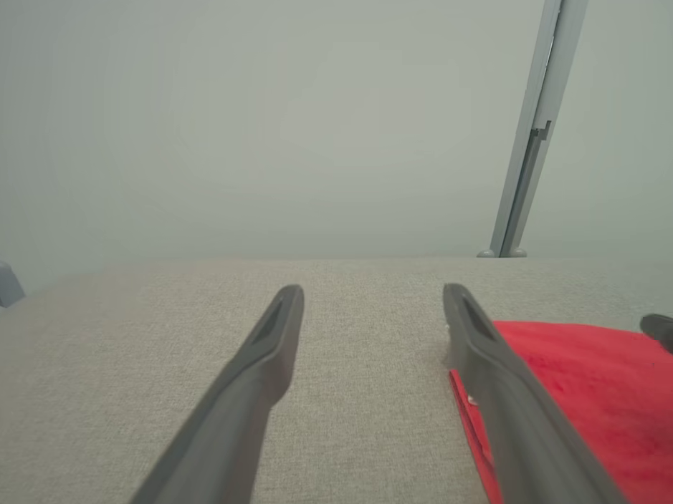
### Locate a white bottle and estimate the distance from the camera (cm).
I don't see any white bottle in this image.

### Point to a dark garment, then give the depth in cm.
I don't see any dark garment in this image.

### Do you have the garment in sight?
Yep.

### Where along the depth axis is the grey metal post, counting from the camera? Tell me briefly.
62.8 cm.

